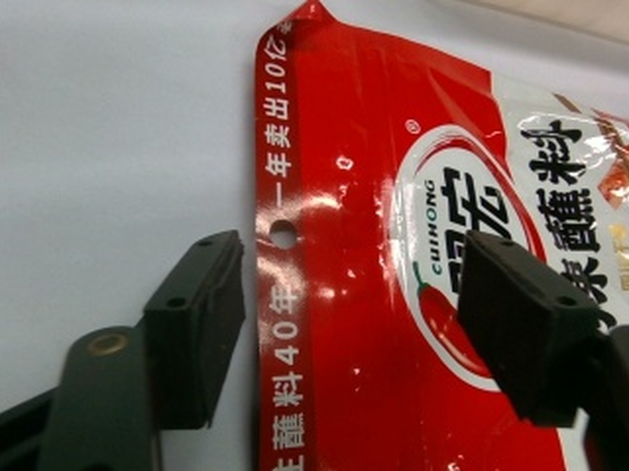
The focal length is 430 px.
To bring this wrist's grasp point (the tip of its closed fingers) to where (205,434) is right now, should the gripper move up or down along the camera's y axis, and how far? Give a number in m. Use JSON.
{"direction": "down", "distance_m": 0.040}

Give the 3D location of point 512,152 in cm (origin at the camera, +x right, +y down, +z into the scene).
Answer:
(7.9, -3.4, 17.1)

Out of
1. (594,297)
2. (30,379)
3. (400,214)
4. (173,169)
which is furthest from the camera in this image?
(594,297)

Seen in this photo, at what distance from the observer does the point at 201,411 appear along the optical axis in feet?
0.23

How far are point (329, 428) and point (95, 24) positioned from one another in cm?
12.7

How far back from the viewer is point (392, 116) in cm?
14.8

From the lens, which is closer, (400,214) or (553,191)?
(400,214)

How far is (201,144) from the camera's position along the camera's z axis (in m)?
0.12

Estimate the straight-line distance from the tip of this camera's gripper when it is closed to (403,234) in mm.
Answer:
31

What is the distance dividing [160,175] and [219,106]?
0.03m

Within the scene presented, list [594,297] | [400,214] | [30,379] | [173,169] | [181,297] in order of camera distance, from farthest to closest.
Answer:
1. [594,297]
2. [400,214]
3. [173,169]
4. [30,379]
5. [181,297]

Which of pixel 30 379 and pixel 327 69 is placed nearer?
pixel 30 379

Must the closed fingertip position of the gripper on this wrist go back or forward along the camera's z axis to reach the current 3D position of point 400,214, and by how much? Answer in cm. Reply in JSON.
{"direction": "forward", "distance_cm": 2.4}

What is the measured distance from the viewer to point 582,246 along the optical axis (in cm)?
17.1

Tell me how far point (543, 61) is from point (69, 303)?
0.22 metres

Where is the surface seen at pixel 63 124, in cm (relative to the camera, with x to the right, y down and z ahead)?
(-6.4, -2.9, 10.9)

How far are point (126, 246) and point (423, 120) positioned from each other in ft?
0.35

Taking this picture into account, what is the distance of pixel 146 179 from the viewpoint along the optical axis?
0.370 ft

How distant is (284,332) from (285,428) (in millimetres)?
23

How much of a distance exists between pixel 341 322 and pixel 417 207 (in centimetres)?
4.8

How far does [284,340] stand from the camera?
0.363 feet

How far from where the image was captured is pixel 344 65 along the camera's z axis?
0.15m

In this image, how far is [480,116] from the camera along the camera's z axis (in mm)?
168

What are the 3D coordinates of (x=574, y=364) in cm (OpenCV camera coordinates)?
(4.3, 2.1, 7.0)

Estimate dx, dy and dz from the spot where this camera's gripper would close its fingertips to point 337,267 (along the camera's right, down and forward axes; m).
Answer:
(-0.002, 0.002, 0.009)

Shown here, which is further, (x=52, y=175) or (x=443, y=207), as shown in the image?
(x=443, y=207)

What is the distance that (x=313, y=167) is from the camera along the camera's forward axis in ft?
0.43
